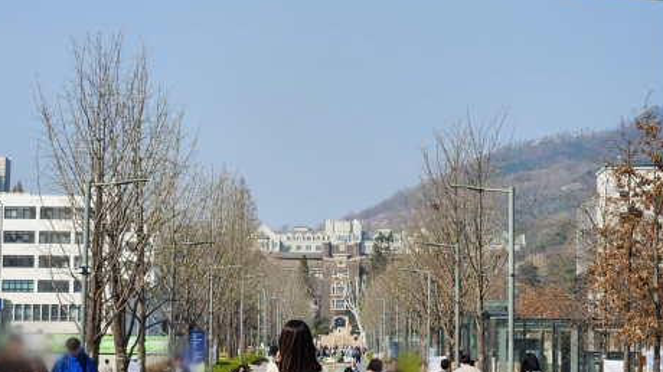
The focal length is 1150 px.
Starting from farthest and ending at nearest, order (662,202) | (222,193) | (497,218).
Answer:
(222,193) → (497,218) → (662,202)

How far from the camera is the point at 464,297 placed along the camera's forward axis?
50700mm

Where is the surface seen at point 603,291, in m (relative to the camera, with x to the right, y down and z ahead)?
(7.85, 3.06, 33.27)

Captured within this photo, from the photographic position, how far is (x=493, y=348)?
3994 centimetres

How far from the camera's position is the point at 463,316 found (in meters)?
49.9

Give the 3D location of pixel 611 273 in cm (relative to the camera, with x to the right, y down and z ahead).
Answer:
(761, 237, 3129)

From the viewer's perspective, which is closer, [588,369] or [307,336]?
[307,336]

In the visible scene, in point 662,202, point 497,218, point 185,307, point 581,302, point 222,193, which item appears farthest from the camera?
point 222,193

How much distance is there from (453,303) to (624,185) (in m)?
21.8

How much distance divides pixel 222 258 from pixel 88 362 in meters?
50.1

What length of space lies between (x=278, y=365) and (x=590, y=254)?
28.9 m

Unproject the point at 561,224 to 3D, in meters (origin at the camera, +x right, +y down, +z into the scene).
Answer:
(6.53, 1.09, 32.76)

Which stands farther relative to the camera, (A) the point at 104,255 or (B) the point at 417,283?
(B) the point at 417,283

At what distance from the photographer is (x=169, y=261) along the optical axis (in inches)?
1883

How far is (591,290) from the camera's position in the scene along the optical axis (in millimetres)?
34364

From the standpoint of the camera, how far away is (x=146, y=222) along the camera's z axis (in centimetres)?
3701

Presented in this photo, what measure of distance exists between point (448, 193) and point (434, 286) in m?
12.3

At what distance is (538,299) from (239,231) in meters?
21.9

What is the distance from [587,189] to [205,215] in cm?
3263

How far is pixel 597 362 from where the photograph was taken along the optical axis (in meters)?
39.4

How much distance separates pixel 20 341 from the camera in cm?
1906

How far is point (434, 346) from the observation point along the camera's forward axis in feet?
219
